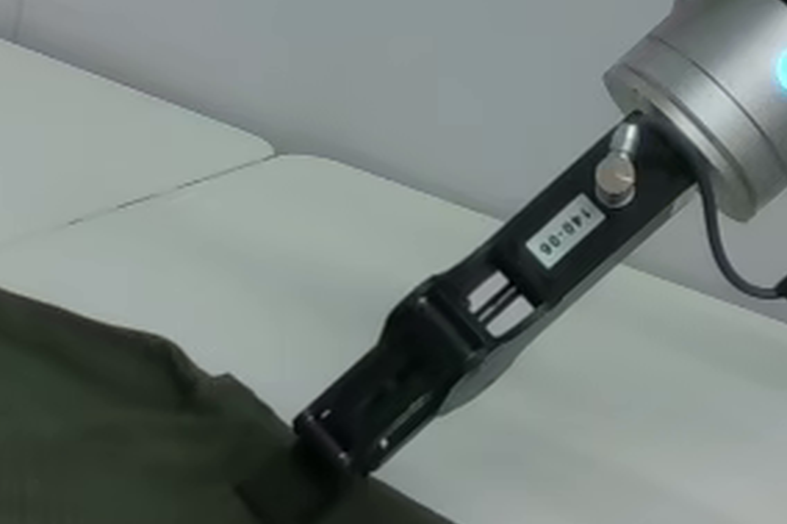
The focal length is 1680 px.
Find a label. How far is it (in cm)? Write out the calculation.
Position in the image: (577, 217)
Opposite edges: (539, 256), (594, 205)
Size in the image = √((594 − 539)² + (256 − 205)²) = 75 px
Real size ≈ 2.1 cm
Distance from the camera = focal length × real size ÷ size in the image = 1680 × 2.1 ÷ 75 = 47.0 cm
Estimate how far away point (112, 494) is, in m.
0.50
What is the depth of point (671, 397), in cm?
69.8
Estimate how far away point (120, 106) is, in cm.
92.5
